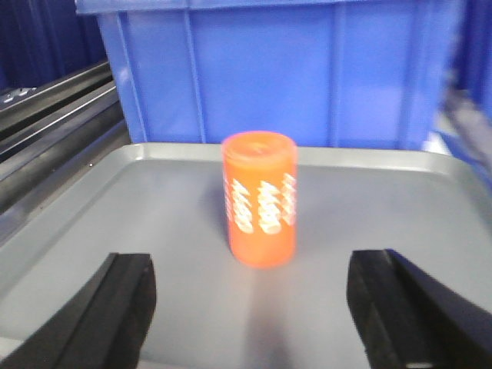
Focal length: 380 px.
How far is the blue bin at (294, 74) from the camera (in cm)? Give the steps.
True size ≈ 31.8 cm
Opposite edges: (113, 74), (446, 74)
Apparent size = 446 − 113 = 333 px
Depth = focal length × true size ÷ apparent size = 380 × 31.8 ÷ 333 = 36.3 cm
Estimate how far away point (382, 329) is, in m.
0.08
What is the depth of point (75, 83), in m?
0.70
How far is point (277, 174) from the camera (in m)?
0.23
